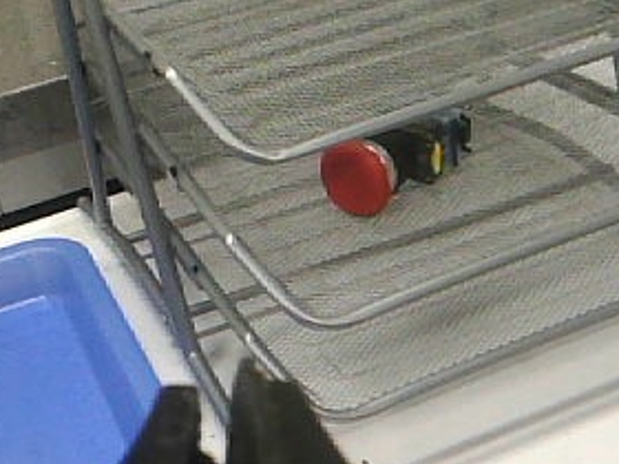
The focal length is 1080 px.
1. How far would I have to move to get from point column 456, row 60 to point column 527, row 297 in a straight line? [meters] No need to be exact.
0.15m
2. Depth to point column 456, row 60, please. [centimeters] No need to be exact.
50cm
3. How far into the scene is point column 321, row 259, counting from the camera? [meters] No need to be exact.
0.62m
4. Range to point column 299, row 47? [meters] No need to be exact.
0.54m
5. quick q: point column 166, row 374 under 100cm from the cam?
yes
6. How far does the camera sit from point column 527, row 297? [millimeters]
583mm
